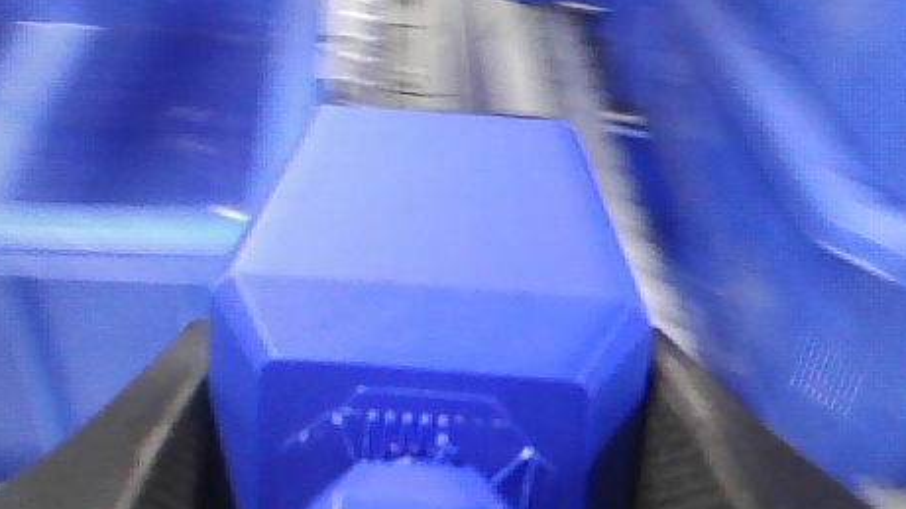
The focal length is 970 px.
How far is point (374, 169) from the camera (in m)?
0.130
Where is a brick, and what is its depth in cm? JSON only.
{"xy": [417, 223], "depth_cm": 11.5}
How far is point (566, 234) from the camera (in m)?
0.113
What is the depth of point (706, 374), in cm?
10.4
